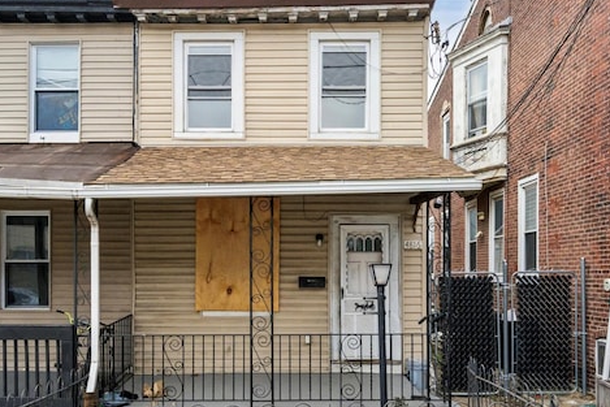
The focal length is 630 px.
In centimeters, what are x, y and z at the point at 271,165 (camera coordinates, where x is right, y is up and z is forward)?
(-45, 50, 832)

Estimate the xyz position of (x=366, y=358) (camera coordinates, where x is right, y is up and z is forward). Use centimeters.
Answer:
(89, -227, 937)

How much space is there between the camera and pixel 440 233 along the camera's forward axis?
63.6 ft

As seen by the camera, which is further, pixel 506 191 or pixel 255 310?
pixel 506 191

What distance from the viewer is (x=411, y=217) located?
944 centimetres

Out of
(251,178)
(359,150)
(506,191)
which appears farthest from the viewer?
(506,191)

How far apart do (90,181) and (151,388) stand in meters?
2.86

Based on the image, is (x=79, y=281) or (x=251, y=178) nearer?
(x=251, y=178)

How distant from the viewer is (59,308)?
9.41 m

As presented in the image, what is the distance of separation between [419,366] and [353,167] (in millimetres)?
2765

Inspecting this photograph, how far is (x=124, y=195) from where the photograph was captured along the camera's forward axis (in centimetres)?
745

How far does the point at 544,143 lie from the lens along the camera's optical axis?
454 inches

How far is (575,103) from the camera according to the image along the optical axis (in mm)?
10429

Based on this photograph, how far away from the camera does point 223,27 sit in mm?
9442

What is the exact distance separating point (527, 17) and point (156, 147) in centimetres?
775

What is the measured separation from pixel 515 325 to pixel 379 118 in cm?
371

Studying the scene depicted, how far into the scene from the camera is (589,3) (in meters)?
9.94

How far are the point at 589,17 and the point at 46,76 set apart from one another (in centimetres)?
851

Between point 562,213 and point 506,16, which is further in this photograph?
point 506,16

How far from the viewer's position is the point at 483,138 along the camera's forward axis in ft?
45.2

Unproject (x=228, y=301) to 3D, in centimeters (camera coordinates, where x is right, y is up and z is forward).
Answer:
(-114, -144, 937)

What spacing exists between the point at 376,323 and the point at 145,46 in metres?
5.42

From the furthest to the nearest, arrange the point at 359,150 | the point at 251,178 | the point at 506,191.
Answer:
1. the point at 506,191
2. the point at 359,150
3. the point at 251,178
